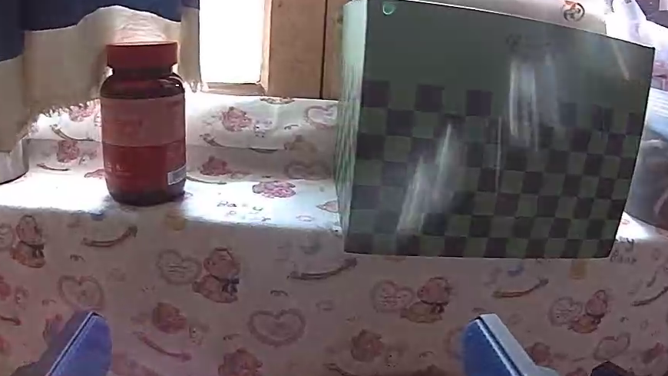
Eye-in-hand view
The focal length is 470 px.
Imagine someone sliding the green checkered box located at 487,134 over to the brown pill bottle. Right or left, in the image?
left
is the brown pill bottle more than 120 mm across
no
